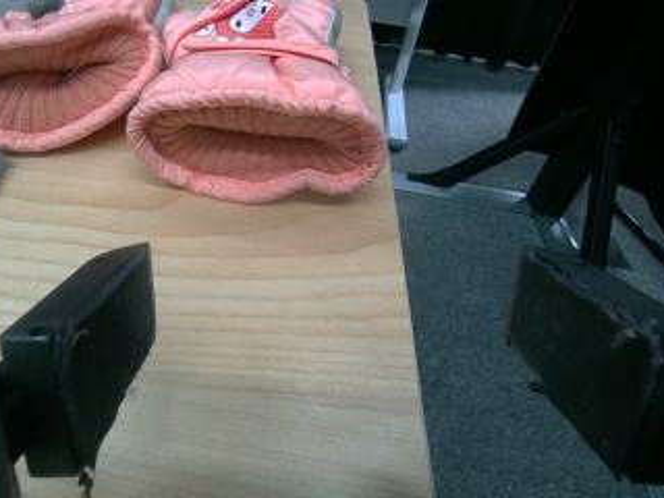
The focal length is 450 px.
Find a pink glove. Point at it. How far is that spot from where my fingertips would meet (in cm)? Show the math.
Where the fingertips would meet: at (321, 274), depth ≈ 11.2 cm
Pink glove: at (254, 129), depth ≈ 17.2 cm
Ahead = object depth - fingertip depth = 17.2 - 11.2 = 6.0 cm
Right of the fingertips ≈ -2.1 cm
Down from the fingertips ≈ -5.2 cm
Distance = sqrt(ahead^2 + right^2 + down^2) = sqrt(6.0^2 + (-2.1)^2 + (-5.2)^2) = 8.2 cm
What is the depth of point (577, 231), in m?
1.176
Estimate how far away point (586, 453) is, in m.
0.751
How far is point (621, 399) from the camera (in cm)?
6.6
